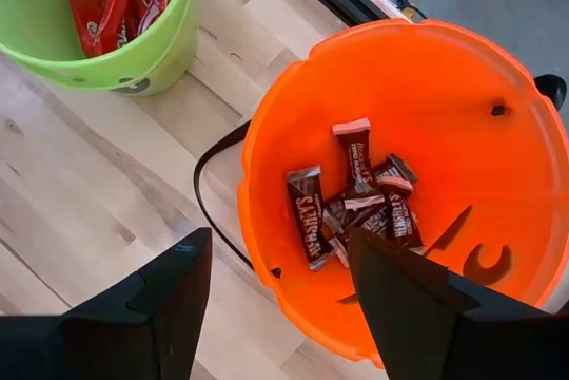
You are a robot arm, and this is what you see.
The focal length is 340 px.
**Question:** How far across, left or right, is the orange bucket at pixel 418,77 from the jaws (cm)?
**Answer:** 9.2cm to the right

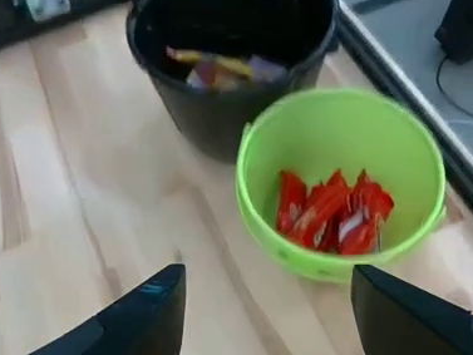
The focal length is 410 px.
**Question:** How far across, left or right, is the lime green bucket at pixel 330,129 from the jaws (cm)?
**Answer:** 6.7cm to the right

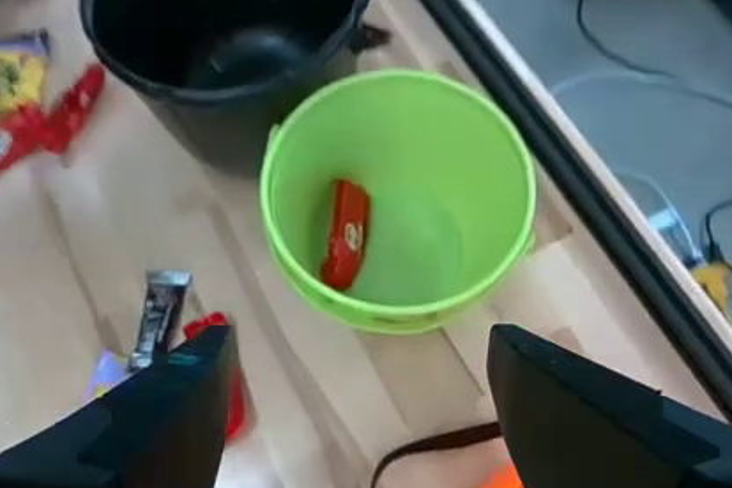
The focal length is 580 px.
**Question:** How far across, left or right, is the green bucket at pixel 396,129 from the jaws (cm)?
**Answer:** 3.8cm to the right

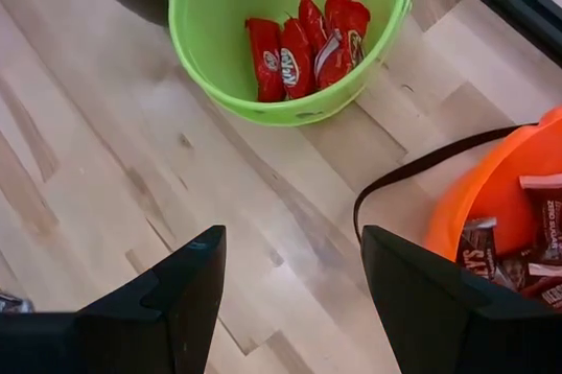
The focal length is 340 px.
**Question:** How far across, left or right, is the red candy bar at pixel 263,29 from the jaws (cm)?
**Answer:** 1.7cm to the left

